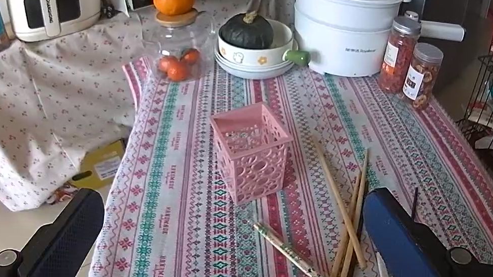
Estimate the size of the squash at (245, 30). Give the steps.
Physical size ≈ 10.7 cm
Endpoints: (219, 30), (272, 30)
Size in the image = 272 − 219 = 53 px
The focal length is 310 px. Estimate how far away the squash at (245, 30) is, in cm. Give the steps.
Depth = focal length × physical size ÷ size in the image = 310 × 10.7 ÷ 53 = 62.6 cm
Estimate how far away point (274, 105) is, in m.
0.560
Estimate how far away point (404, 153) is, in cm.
44.9
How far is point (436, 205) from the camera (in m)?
0.359
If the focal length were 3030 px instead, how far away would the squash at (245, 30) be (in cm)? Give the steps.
Depth = focal length × physical size ÷ size in the image = 3030 × 10.7 ÷ 53 = 611.7 cm
